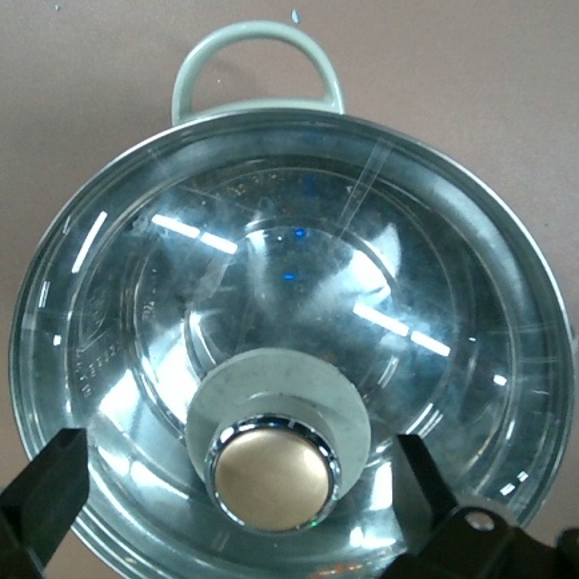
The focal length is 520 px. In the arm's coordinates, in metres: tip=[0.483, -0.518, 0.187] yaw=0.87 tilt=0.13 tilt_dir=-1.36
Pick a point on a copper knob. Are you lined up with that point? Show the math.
Copper knob: at (272, 470)
Spot straight below the gripper: (241, 460)
Error right in the image: about 0.010 m
Error up in the image: about 0.001 m
Image right, in the arm's axes = (cos(yaw), sin(yaw)) = (cos(0.87), sin(0.87)) = (0.645, 0.764)
Image up, in the arm's axes = (-sin(yaw), cos(yaw)) = (-0.764, 0.645)
Move = error right * image right + error up * image up = 0.010 * (0.645, 0.764) + 0.001 * (-0.764, 0.645) = (0.006, 0.008) m
Target = tip + move = (0.483, -0.518) + (0.006, 0.008) = (0.489, -0.510) m
Length of the move = sqrt(0.006^2 + 0.008^2) = 0.010 m
Lined up (within 0.02 m)? 0.010 < 0.02, so yes
